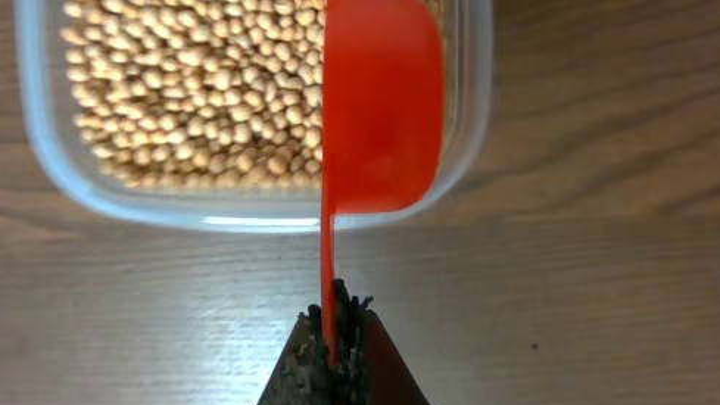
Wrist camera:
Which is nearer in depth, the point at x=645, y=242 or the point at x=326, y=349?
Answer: The point at x=326, y=349
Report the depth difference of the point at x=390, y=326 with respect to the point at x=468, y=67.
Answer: ~84mm
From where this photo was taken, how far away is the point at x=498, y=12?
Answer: ~219mm
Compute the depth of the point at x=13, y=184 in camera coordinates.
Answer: ~239mm
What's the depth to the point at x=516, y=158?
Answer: ~229mm
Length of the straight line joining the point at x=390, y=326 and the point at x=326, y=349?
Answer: ~167mm
